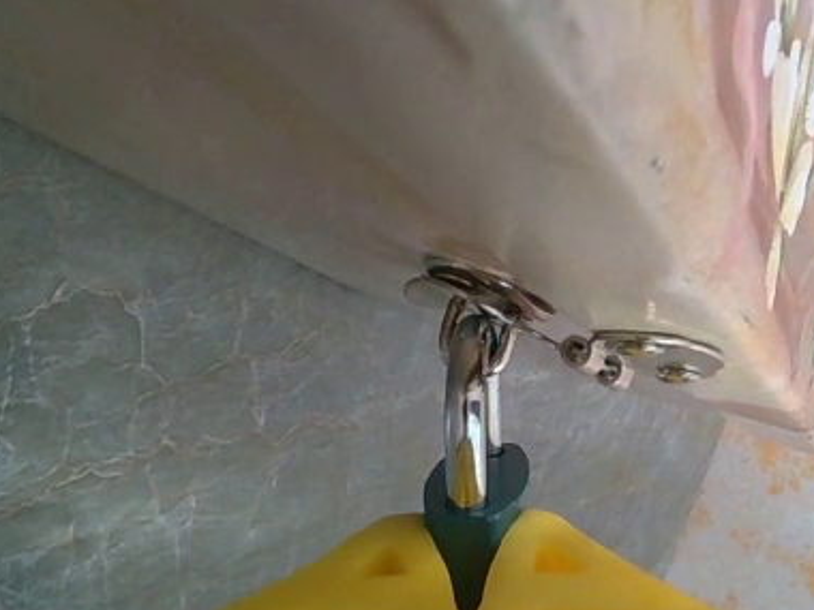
Input: So how far away from us is the metal hasp at column 489, row 300 in this picture? Measure in inches. Format: JSON
Output: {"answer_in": 3.6}
Input: Shift needed to aim at the metal hasp at column 489, row 300, excluding any forward motion? Measure in inches. Format: JSON Use signs: + is right and up.
Output: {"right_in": 0.1, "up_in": 1.1}
Input: pointing at the teal padlock at column 472, row 495: required horizontal and vertical move
Measure in inches. Format: JSON Positive means right and up.
Output: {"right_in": 0.0, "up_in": 0.4}
